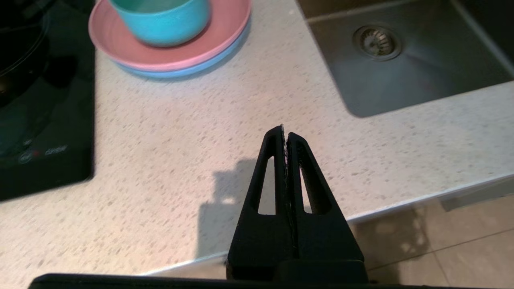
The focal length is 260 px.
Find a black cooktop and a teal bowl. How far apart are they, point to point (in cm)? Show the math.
Black cooktop: pixel (47, 56), depth ≈ 34.9 cm
Teal bowl: pixel (165, 22), depth ≈ 28.4 cm
Gap in the image plane ≈ 18.3 cm
Depth gap = 34.9 - 28.4 = 6.5 cm
Distance = sqrt(gap in the image plane^2 + depth gap^2) = sqrt(18.3^2 + 6.5^2) = 19.4 cm
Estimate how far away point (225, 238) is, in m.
0.247
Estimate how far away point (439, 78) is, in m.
0.586
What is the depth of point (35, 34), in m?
0.365
